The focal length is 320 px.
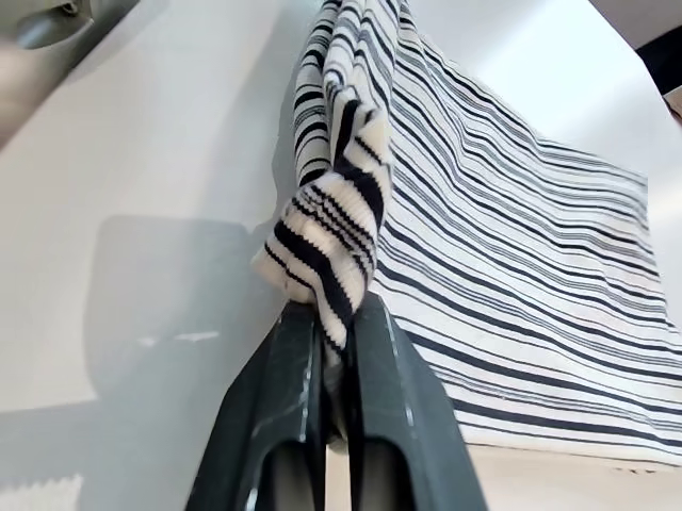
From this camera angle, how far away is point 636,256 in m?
0.245

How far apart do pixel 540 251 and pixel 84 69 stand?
0.247 metres

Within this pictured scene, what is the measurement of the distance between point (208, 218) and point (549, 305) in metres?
0.183

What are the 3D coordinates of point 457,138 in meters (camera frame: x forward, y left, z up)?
(0.202, -0.074, 0.085)

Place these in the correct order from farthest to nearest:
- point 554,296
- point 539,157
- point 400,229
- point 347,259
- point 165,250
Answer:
point 539,157, point 554,296, point 400,229, point 165,250, point 347,259

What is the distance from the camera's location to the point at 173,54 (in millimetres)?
144

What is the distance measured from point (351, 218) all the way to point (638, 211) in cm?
32.0

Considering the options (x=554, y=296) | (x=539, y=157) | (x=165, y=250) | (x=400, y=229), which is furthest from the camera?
(x=539, y=157)

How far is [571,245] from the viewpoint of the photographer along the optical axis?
8.71 inches

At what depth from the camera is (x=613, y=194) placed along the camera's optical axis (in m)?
0.267

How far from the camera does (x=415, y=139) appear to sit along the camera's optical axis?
174 mm

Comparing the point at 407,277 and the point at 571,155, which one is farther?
the point at 571,155

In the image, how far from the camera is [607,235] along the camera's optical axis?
241 millimetres

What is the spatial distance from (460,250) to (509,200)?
0.075 metres

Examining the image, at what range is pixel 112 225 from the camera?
0.108 meters

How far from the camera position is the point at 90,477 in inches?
3.29

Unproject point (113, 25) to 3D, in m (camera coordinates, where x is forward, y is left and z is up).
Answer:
(0.137, 0.097, 0.108)

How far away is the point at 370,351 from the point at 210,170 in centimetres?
10.5

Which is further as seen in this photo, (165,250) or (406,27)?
(406,27)

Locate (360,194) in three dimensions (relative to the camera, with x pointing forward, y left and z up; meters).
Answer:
(0.071, -0.005, 0.018)

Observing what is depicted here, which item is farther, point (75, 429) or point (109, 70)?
point (109, 70)

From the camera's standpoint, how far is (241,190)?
13.2cm

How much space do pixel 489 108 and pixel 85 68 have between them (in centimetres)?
23.9
